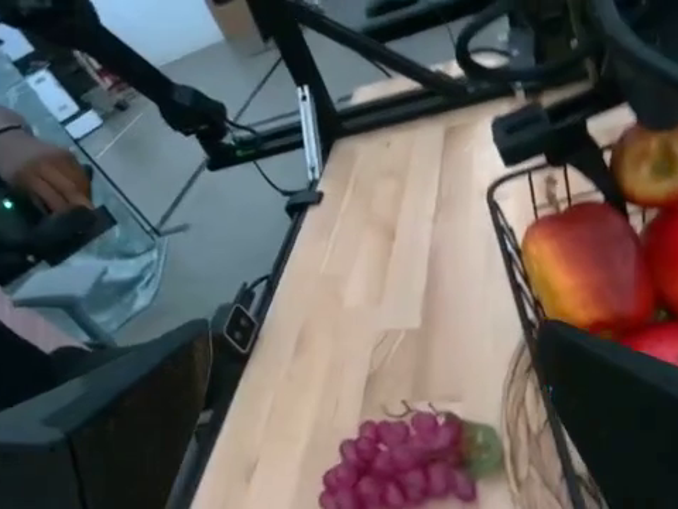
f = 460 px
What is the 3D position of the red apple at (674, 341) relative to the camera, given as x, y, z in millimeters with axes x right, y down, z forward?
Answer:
[189, 47, 253]
